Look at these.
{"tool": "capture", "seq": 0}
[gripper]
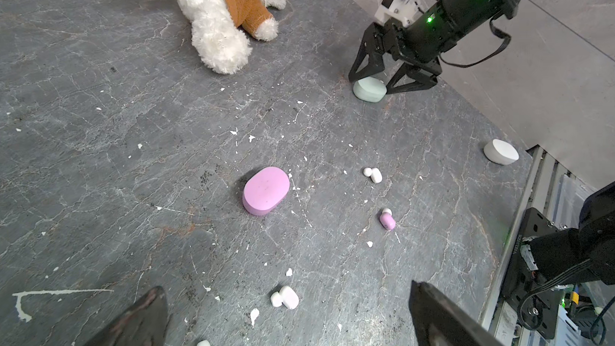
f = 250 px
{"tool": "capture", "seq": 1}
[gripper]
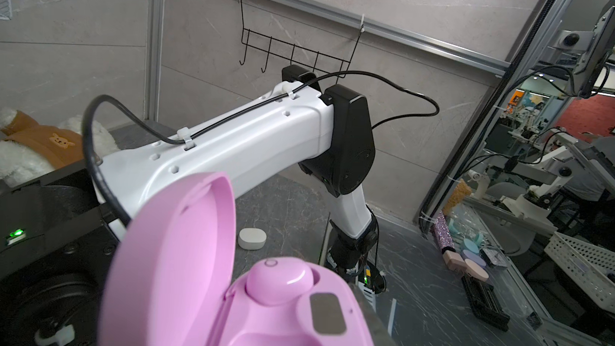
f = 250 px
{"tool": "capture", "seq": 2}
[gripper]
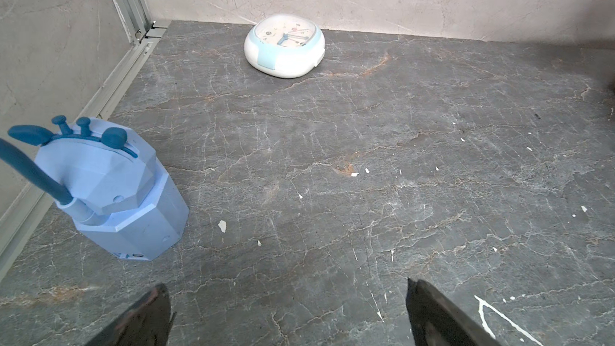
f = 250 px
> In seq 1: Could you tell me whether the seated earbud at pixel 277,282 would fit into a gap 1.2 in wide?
Yep.
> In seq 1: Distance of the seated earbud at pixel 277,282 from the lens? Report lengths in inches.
Somewhere near 2.9 in.
